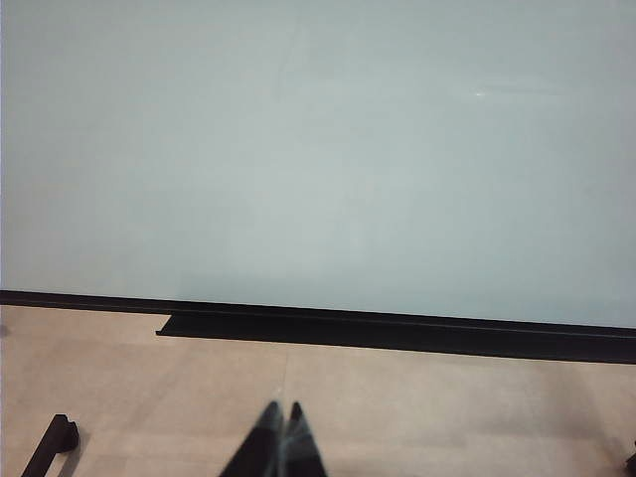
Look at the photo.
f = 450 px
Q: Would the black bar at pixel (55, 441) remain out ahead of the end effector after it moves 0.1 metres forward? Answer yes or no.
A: yes
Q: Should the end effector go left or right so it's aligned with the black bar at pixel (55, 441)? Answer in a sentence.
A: Relative to the gripper, the black bar at pixel (55, 441) is on the left.
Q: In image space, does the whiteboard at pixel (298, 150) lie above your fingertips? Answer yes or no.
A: Yes.
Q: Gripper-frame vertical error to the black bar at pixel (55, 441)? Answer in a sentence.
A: Looking through the wrist camera, the vertical separation between the gripper's forward line and the black bar at pixel (55, 441) is 0.274 metres down.
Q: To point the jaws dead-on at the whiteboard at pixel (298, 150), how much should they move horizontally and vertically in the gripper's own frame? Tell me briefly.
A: Move 0.026 metres left and 0.076 metres down.
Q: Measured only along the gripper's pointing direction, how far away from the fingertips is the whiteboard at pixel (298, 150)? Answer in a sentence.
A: The fingertips would come level with the whiteboard at pixel (298, 150) after a forward move of 0.418 metres.
